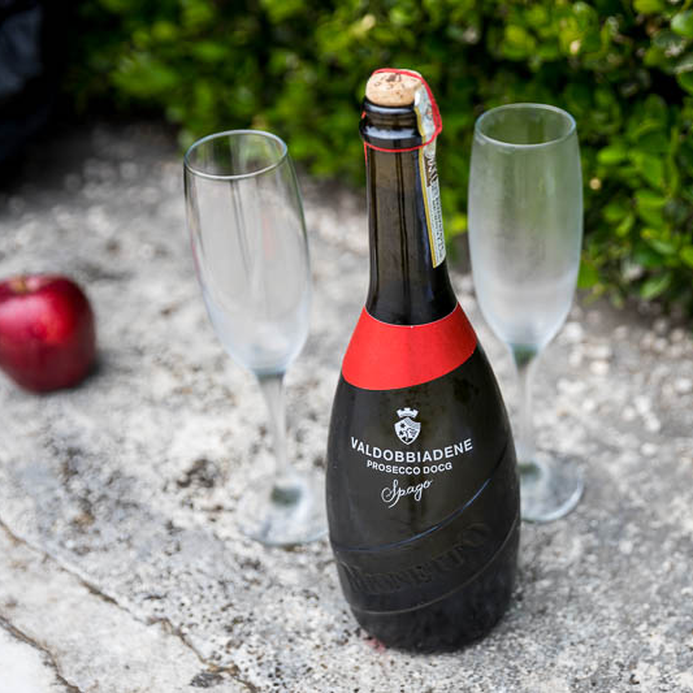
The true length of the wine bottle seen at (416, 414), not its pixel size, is 11 in.
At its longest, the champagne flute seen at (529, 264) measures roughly 8 in.
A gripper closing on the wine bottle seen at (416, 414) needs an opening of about 3 in.
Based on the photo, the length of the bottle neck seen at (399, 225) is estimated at 4 in.
